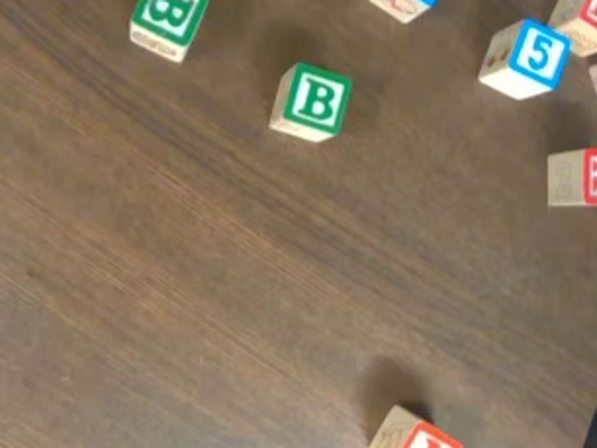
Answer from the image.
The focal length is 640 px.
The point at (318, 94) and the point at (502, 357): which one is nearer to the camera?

the point at (318, 94)

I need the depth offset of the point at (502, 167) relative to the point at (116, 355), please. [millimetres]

58 millimeters

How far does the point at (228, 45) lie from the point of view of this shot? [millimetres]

342 millimeters

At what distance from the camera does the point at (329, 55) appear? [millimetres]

357 millimeters

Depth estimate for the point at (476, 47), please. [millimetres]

379 millimeters

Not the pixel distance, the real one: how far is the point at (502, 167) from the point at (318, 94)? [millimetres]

128 millimeters

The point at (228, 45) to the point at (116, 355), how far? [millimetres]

175 millimeters

